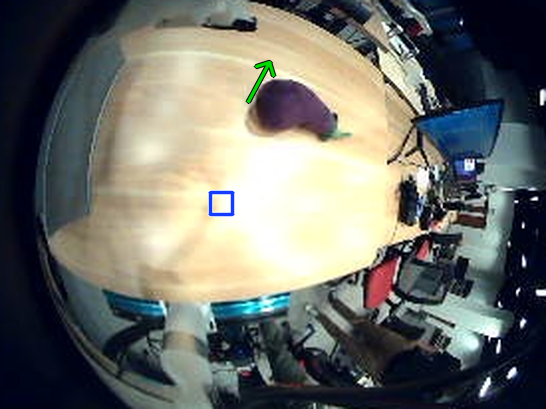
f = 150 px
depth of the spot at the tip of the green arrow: 232 mm
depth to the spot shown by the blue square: 256 mm
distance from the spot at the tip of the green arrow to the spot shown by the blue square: 301 mm
